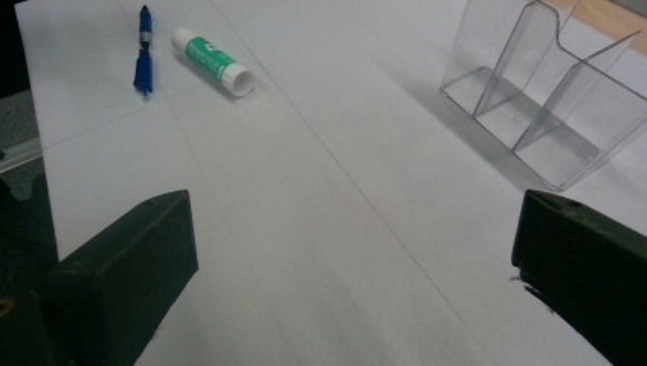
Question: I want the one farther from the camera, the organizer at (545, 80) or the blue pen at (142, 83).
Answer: Farther: the blue pen

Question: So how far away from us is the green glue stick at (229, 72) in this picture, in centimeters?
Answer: It's about 27.8 centimeters away.

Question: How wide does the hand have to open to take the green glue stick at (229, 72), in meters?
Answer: 0.021 meters or so.

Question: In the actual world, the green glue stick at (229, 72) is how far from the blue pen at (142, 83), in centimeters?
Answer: That's roughly 8.7 centimeters.

